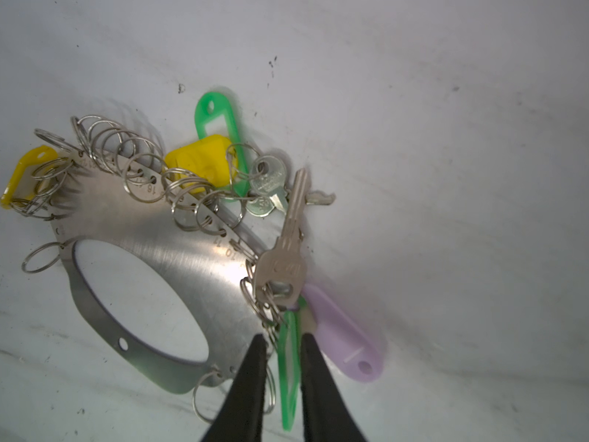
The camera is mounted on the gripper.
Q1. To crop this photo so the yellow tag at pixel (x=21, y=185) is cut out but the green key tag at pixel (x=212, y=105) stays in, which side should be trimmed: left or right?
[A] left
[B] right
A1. [A] left

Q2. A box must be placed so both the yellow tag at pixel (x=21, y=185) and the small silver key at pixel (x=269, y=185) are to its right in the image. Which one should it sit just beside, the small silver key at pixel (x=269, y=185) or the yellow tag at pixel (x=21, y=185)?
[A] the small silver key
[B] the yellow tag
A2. [B] the yellow tag

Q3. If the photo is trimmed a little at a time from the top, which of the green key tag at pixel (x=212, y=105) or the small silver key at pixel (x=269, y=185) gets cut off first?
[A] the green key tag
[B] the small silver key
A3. [A] the green key tag

